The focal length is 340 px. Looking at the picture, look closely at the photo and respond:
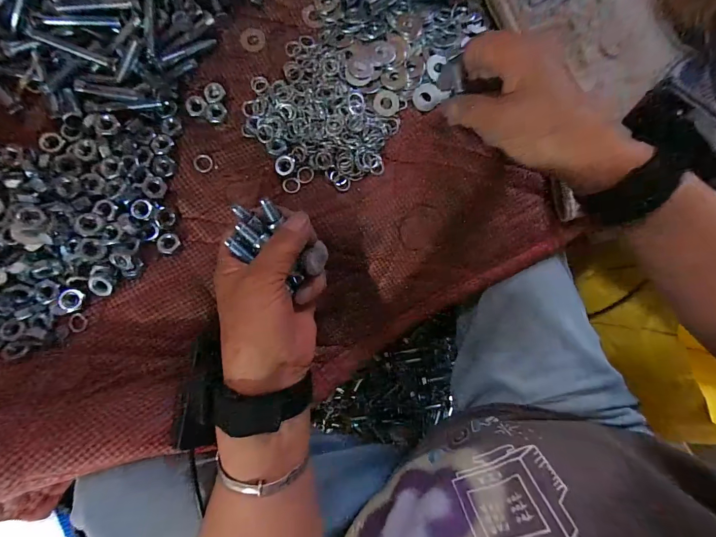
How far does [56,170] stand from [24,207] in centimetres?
3.4

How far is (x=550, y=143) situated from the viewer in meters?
0.226

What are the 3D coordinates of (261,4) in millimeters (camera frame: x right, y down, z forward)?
(-82, -226, 290)

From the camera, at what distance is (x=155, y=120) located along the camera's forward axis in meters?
0.270

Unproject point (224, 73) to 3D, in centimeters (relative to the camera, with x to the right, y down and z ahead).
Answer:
(-11.1, -16.3, 28.3)

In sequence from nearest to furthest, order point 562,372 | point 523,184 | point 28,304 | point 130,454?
point 130,454, point 28,304, point 523,184, point 562,372

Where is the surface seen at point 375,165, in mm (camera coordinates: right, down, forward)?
(15, -86, 281)

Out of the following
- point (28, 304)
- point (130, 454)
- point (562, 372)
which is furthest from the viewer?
point (562, 372)

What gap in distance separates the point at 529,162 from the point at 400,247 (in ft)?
0.383

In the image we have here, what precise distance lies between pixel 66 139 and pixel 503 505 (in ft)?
1.335

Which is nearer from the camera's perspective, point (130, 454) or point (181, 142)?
point (130, 454)

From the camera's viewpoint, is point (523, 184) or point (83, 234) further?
point (523, 184)

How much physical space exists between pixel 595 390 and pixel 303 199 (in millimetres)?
345

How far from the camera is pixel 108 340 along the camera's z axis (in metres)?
0.244

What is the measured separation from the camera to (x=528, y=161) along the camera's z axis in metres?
0.233

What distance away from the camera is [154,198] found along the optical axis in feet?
0.855

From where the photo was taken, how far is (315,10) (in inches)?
11.63

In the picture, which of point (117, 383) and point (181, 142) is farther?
point (181, 142)

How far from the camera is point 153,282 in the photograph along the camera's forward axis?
25.5 centimetres

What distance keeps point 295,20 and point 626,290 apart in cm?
42.9

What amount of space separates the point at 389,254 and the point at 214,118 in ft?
0.599

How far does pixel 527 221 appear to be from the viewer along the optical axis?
0.316 m

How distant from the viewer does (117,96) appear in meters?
0.261
